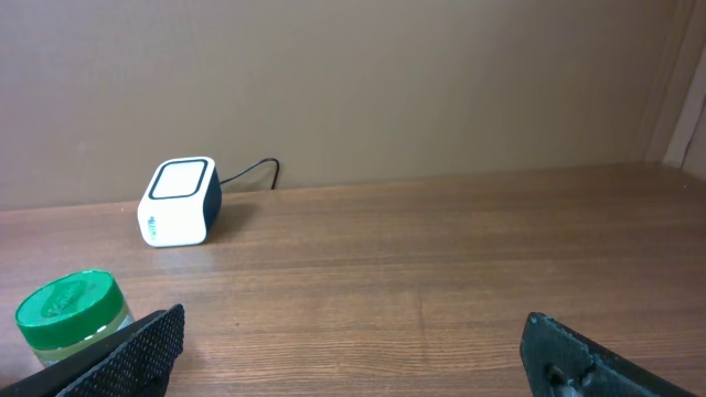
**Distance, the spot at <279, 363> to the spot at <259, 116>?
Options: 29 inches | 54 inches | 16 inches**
16 inches

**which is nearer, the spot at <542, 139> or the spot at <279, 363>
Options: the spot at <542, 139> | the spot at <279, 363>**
the spot at <279, 363>

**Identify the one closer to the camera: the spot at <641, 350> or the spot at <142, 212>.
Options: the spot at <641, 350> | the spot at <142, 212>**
the spot at <641, 350>

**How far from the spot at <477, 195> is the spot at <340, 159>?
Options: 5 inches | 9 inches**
9 inches

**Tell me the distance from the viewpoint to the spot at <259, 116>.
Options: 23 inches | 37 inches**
23 inches

